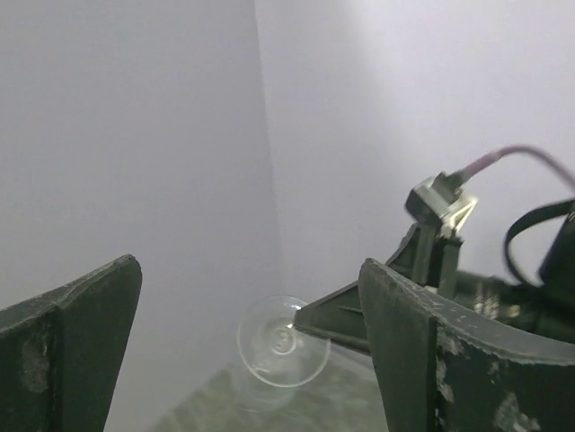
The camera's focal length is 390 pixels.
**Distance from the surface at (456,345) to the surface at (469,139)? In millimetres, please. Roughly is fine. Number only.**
587

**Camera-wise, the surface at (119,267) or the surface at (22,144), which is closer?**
surface at (119,267)

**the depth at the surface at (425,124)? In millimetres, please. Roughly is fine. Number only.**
628

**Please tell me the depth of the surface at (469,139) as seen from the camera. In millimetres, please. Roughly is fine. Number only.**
593

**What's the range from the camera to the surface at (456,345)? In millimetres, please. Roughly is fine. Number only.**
75

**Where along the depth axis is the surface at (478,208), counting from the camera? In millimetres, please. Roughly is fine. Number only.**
622

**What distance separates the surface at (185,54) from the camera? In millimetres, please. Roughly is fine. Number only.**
671

